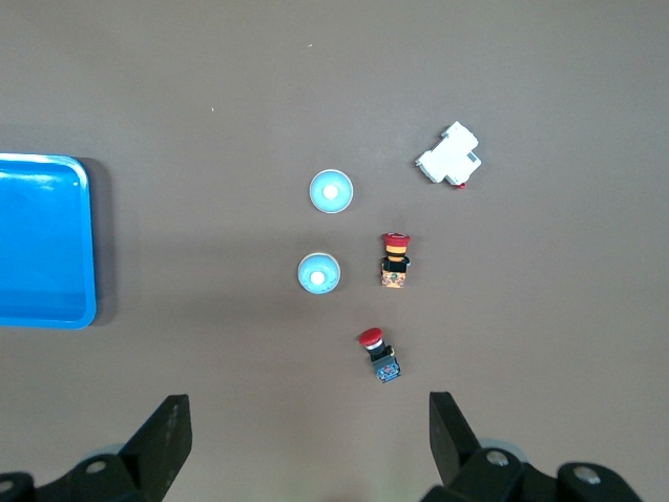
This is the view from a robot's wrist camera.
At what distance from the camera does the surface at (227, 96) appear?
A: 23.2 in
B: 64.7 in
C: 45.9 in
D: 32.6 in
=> A
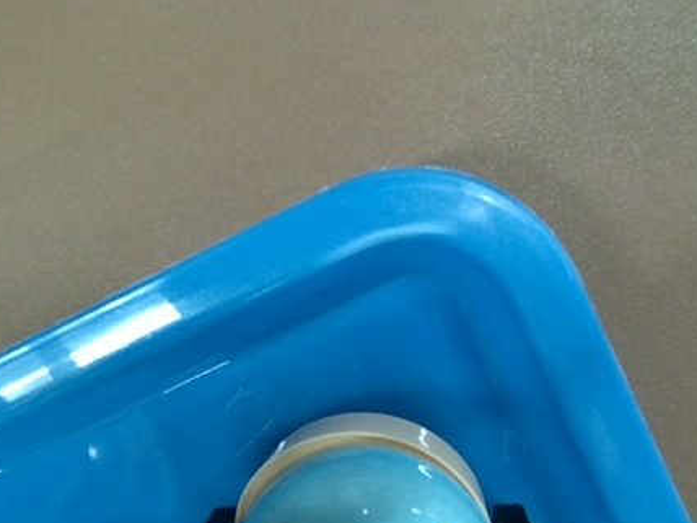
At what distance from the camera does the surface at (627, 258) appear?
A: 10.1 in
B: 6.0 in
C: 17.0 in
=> B
